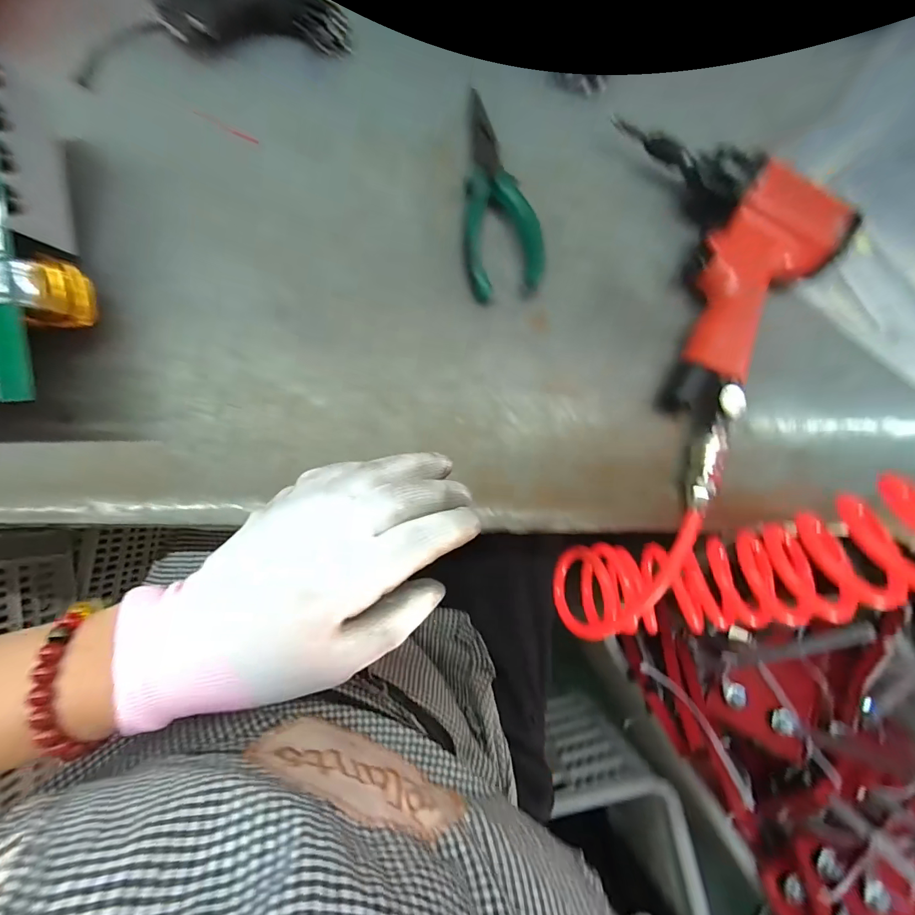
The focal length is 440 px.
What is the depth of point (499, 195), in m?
0.301
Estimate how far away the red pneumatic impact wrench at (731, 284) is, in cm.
30.2
